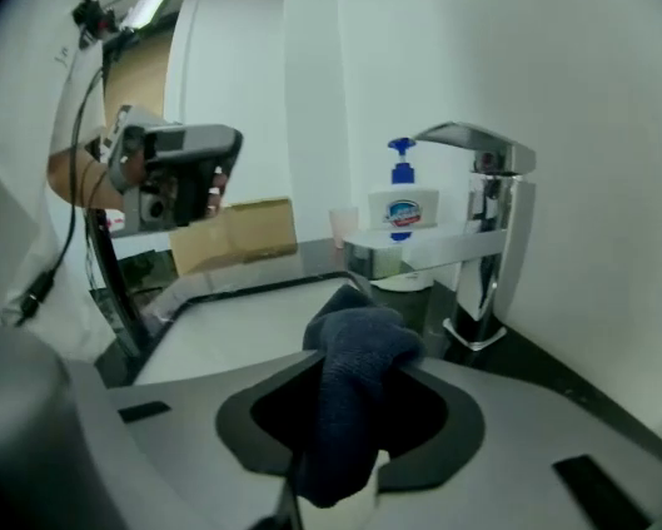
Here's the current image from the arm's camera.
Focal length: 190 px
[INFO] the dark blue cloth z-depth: 8.1 centimetres
